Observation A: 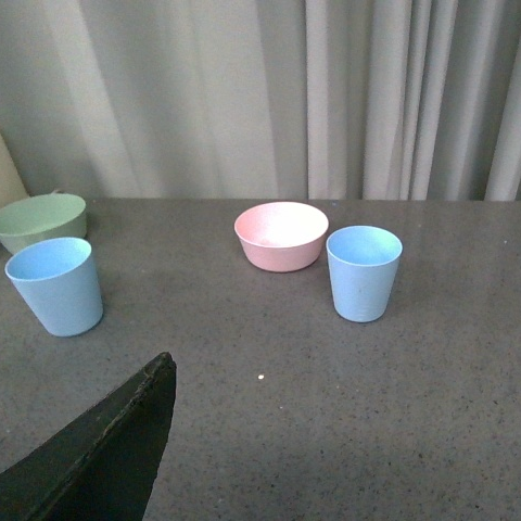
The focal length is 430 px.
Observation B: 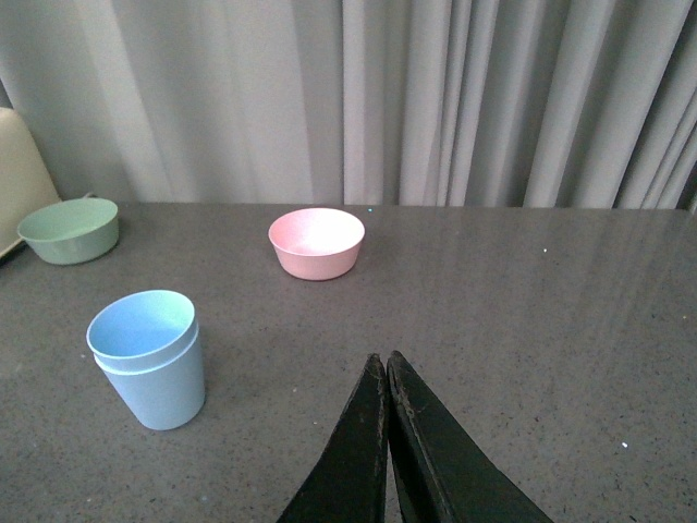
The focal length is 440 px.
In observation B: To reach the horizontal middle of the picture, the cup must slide right.
